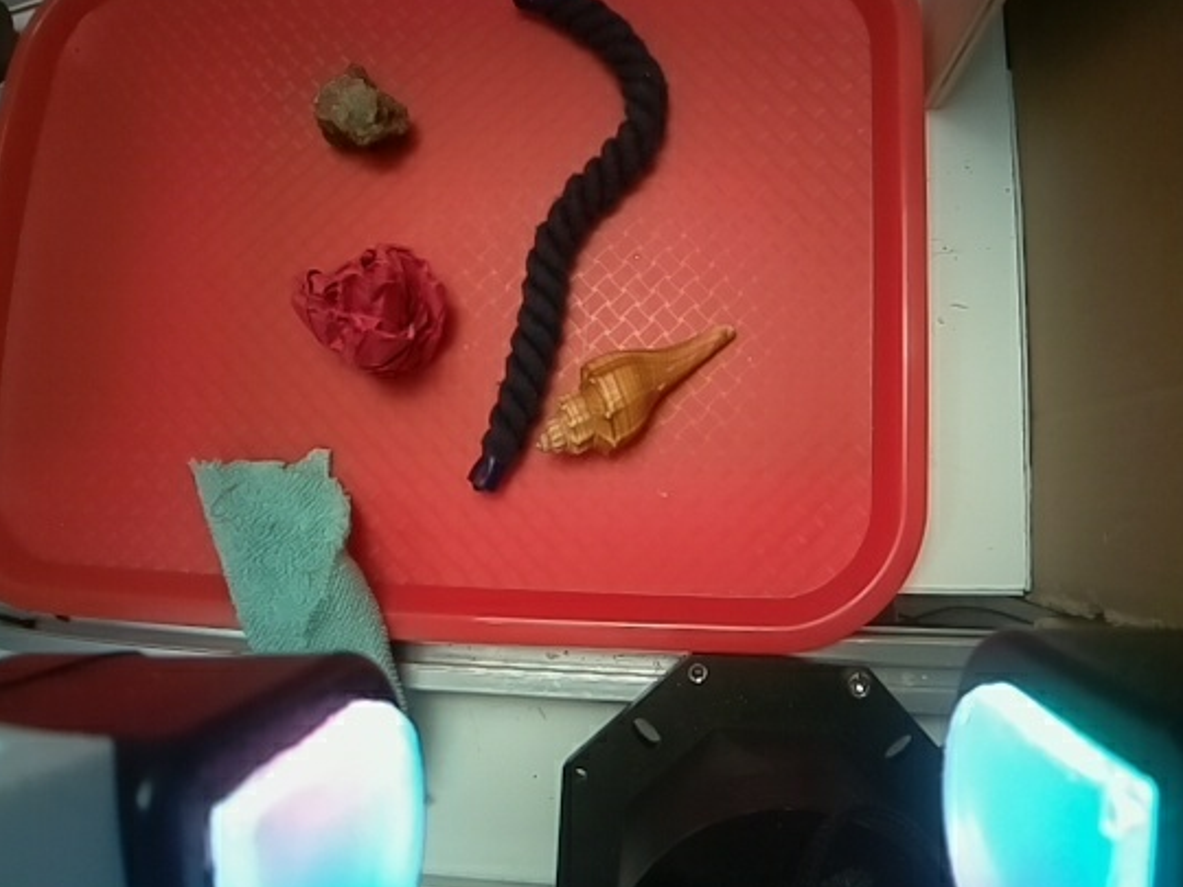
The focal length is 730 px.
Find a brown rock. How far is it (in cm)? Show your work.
Position in the image: (358, 106)
Edge pixels: (326, 84), (385, 143)
Size in pixels = √((385 - 326)² + (143 - 84)²) = 83 px
Actual size ≈ 3.2 cm
Depth = focal length × actual size / size in pixels = 730 × 3.2 / 83 = 28.1 cm
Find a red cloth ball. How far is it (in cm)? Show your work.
Position in the image: (375, 312)
Edge pixels: (327, 347), (432, 272)
Size in pixels = √((432 - 327)² + (347 - 272)²) = 129 px
Actual size ≈ 4.9 cm
Depth = focal length × actual size / size in pixels = 730 × 4.9 / 129 = 27.7 cm
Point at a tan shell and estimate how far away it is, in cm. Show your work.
Position in the image: (621, 399)
Edge pixels: (602, 355), (656, 408)
Size in pixels = √((656 - 602)² + (408 - 355)²) = 76 px
Actual size ≈ 2.9 cm
Depth = focal length × actual size / size in pixels = 730 × 2.9 / 76 = 27.9 cm
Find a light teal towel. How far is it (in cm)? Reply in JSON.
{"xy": [292, 550], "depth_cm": 27.6}
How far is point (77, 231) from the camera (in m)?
0.30
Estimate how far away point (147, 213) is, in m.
0.30
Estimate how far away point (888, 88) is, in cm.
29.1
